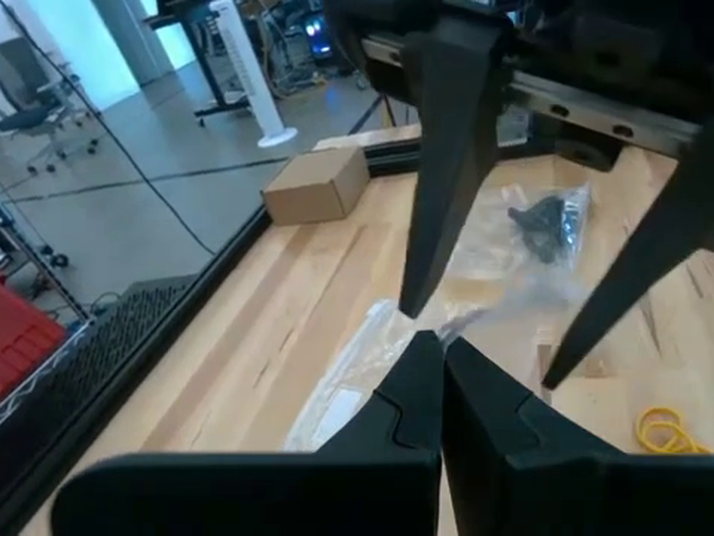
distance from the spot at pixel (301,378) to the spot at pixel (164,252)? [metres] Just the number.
2.319
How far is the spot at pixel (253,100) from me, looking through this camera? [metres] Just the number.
3.271
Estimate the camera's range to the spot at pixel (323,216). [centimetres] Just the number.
60.4
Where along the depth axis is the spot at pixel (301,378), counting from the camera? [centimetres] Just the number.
39.6
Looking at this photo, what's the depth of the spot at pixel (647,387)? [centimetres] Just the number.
28.8
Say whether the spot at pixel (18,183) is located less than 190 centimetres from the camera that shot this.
nope
